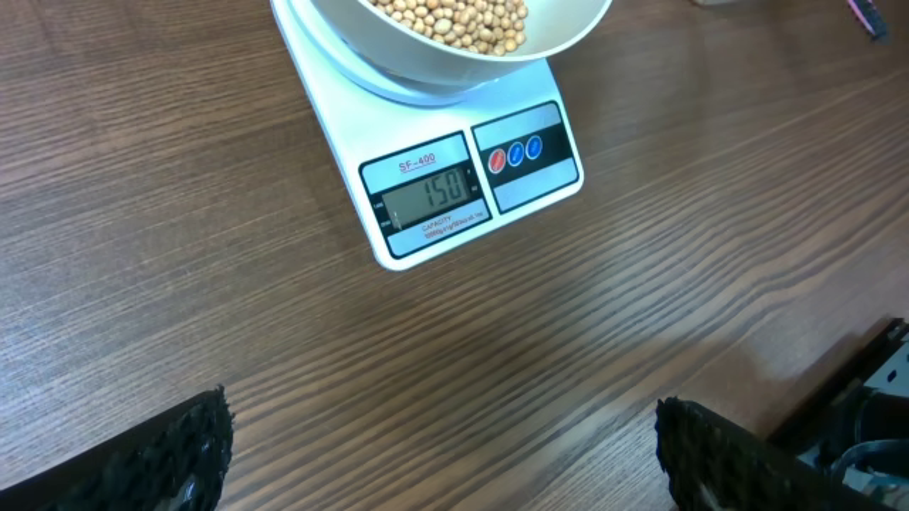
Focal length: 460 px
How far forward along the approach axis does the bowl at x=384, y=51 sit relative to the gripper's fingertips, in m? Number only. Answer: 0.147
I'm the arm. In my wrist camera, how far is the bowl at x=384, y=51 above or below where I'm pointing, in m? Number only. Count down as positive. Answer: -0.064
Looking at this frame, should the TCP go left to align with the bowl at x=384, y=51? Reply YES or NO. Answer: YES
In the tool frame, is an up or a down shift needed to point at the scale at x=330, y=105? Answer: up
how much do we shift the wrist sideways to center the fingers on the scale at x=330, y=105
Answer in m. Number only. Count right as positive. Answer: -0.065
